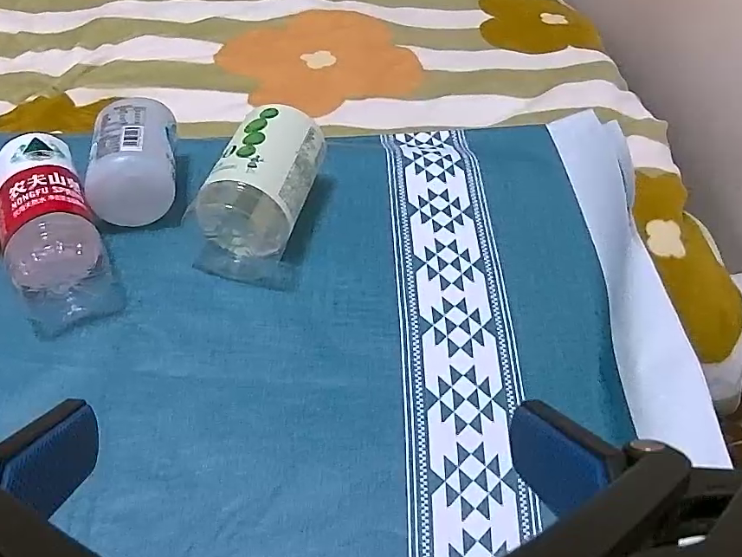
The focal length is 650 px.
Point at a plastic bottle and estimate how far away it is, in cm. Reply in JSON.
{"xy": [127, 183], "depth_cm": 39.9}
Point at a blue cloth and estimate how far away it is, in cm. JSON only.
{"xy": [320, 430], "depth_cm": 33.7}
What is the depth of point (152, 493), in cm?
31.0
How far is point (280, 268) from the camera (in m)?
0.409
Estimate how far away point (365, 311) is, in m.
0.389
